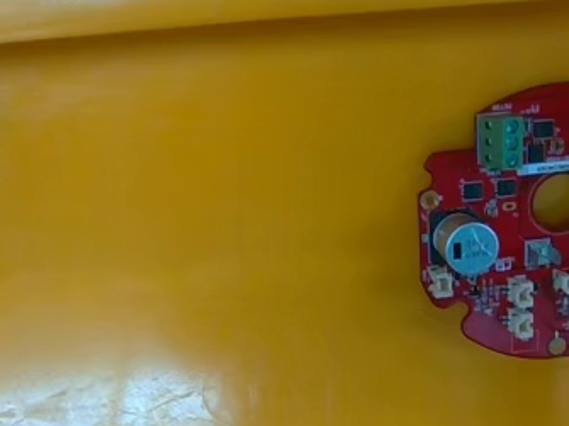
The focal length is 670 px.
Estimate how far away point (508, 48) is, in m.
0.197
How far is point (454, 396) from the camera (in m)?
0.252
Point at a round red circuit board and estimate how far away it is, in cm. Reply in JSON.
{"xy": [557, 219], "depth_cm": 21.4}
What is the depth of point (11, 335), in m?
0.229
